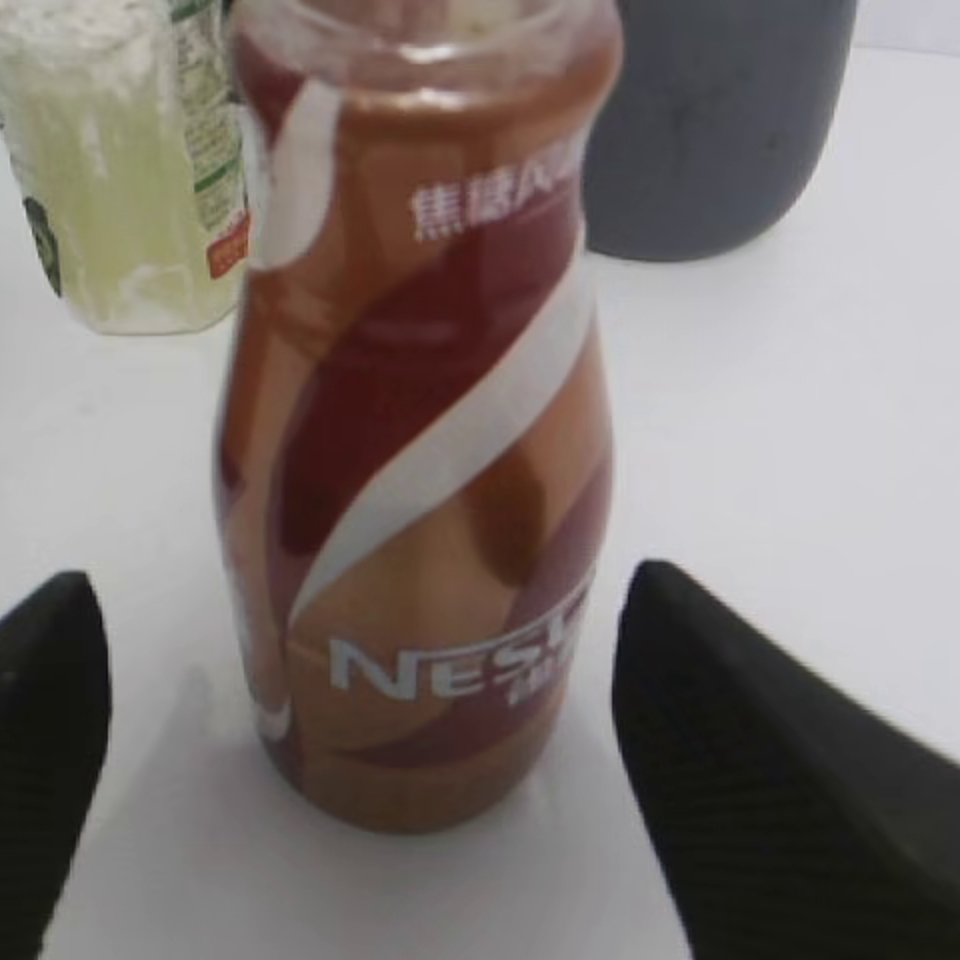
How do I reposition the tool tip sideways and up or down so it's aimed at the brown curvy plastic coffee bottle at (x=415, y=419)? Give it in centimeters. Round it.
right 0, then up 3
